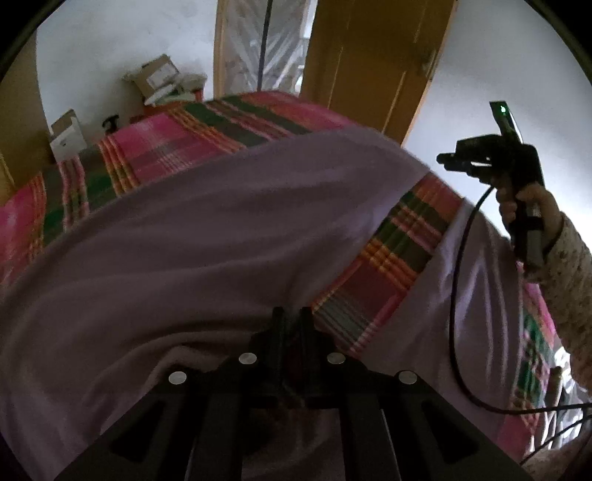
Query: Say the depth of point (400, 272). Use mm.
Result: 178
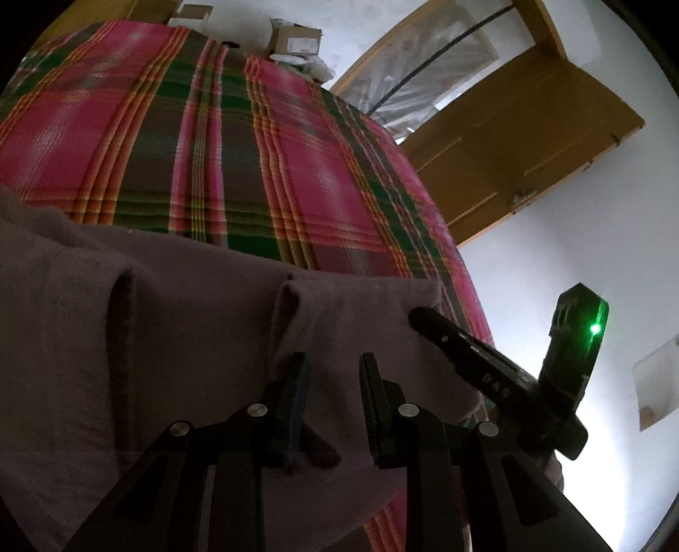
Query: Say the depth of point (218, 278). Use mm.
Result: 118
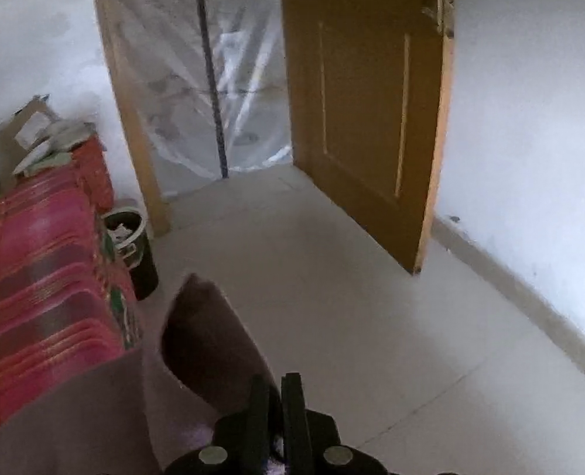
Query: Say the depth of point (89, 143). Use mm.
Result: 1017
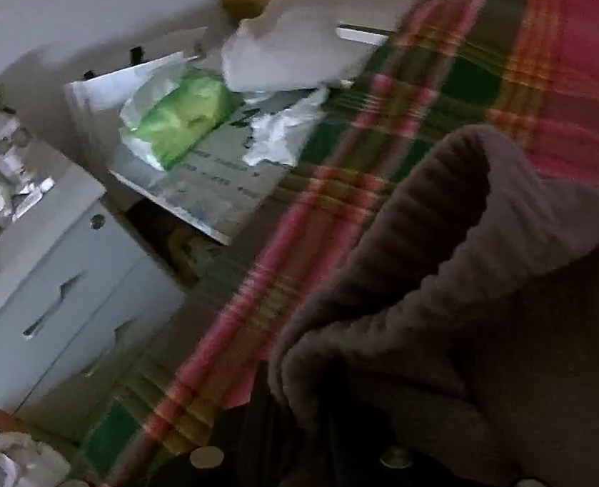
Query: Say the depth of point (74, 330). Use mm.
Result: 627
